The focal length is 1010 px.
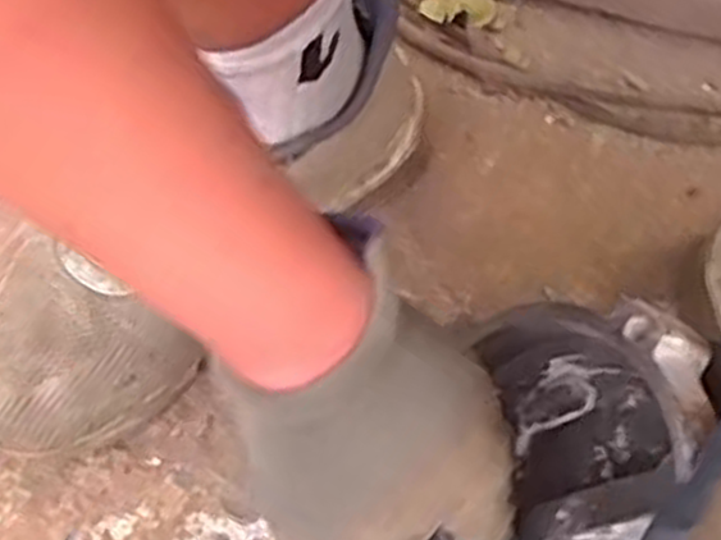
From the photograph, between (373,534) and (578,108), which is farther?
(578,108)

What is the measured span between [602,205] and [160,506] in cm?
31.2

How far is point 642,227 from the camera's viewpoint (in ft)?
1.99

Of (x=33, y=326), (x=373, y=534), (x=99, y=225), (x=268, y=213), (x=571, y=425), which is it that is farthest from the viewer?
(x=33, y=326)

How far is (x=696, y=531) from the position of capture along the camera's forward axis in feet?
1.00

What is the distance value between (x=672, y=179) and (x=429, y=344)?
0.36 metres

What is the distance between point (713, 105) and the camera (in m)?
0.66

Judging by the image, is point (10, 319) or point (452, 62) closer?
point (10, 319)

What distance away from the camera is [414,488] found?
0.33m

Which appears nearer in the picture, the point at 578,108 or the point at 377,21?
the point at 377,21

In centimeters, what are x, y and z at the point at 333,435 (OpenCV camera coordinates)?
(-0.8, 5.2, 31.5)

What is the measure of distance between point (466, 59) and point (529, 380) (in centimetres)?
28.4

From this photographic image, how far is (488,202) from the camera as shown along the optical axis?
606 mm

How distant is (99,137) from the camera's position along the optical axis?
26.0 cm

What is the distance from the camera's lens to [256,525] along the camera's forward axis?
50.2 centimetres

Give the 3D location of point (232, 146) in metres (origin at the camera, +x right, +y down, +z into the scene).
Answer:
(-0.036, -0.035, 0.286)

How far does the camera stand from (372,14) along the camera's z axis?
0.52 m

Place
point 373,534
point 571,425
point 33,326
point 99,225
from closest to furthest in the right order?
1. point 99,225
2. point 373,534
3. point 571,425
4. point 33,326

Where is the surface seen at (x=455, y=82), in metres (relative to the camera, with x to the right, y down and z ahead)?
(0.062, -0.122, 0.661)

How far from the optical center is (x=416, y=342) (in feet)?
1.05

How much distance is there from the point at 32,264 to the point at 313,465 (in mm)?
249

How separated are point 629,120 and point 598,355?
0.896 ft

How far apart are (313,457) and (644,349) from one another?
12.8 centimetres
